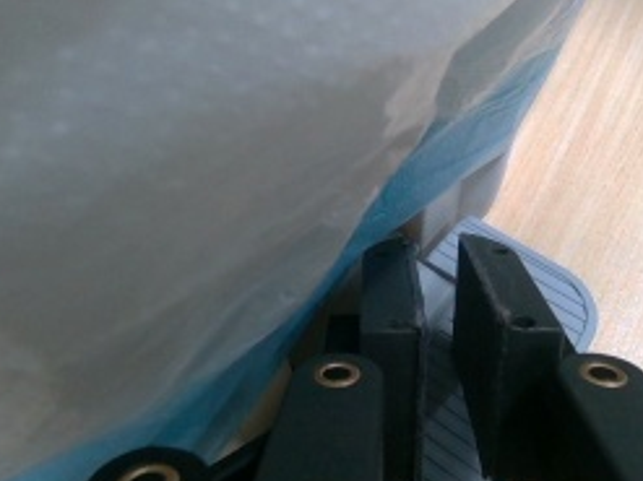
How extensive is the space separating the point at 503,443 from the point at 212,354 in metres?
0.045

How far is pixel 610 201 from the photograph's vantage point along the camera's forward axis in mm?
140

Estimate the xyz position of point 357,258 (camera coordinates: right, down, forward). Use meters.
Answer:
(0.007, 0.003, 0.100)

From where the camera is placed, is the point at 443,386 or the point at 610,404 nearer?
the point at 610,404

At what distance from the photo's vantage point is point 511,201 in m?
0.144

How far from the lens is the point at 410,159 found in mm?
92

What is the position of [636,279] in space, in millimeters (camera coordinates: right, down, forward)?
(74, 9, 125)

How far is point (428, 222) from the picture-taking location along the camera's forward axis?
11.2 cm

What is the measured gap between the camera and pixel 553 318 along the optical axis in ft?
0.235

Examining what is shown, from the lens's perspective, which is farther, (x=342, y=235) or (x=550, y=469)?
(x=342, y=235)

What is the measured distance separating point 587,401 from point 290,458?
3.2 cm

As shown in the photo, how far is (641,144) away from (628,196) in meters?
0.021

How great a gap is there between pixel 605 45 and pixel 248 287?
15.8 cm

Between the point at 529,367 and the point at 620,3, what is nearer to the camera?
the point at 529,367

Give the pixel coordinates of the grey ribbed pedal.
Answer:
(568, 305)

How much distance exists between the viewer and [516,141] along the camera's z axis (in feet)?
0.515

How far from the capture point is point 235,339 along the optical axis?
0.089 m

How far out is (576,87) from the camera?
6.62 inches
